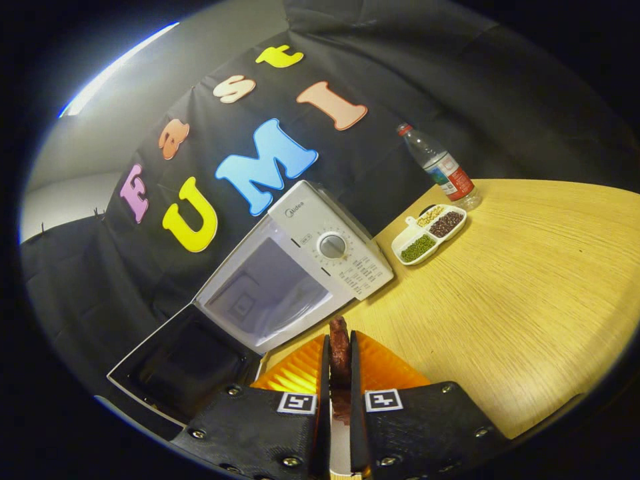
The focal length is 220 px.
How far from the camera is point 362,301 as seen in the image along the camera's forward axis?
0.378m

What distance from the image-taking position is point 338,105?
690mm

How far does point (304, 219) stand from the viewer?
0.326 metres

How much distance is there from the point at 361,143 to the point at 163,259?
1.081m

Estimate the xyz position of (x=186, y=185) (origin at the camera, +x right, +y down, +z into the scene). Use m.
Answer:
(-0.610, -0.285, 0.831)

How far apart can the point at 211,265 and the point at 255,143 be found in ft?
2.022

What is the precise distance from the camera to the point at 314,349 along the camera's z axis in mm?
110

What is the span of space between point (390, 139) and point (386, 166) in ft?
0.412

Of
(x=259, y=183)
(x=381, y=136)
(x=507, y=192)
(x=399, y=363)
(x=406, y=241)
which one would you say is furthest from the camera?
(x=259, y=183)

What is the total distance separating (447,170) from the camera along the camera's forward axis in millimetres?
313

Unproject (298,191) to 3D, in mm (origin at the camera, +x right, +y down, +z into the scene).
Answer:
(-33, -81, 313)

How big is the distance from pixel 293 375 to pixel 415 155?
40.3 centimetres

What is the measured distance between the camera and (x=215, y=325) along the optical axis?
404mm

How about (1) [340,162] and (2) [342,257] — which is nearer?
(2) [342,257]

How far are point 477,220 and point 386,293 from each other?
8.25 inches

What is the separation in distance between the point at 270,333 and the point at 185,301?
77.4cm

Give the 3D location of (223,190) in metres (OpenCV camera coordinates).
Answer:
(-0.393, -0.231, 0.807)

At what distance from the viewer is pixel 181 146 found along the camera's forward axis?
31.73 inches

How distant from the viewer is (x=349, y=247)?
0.334 m

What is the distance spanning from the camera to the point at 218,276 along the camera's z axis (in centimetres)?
38.1

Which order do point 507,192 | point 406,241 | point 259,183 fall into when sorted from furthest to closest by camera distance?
point 259,183 > point 406,241 > point 507,192

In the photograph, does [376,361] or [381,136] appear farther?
[381,136]
